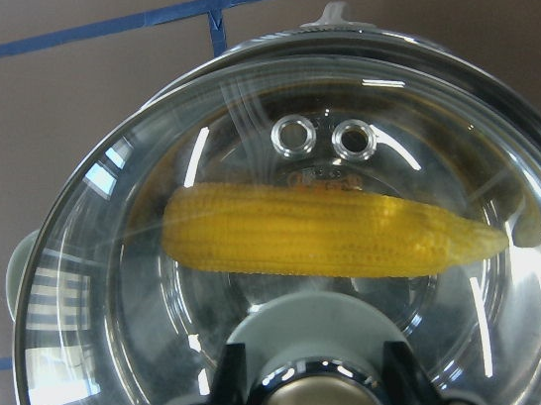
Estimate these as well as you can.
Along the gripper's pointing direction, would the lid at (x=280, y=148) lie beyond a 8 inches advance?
no
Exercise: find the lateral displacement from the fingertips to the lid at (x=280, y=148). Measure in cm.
Just about 1.2 centimeters to the left.
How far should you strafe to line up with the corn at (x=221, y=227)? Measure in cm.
4.2 centimeters to the left.
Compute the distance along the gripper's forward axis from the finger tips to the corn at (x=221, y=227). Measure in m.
Approximately 0.075 meters.
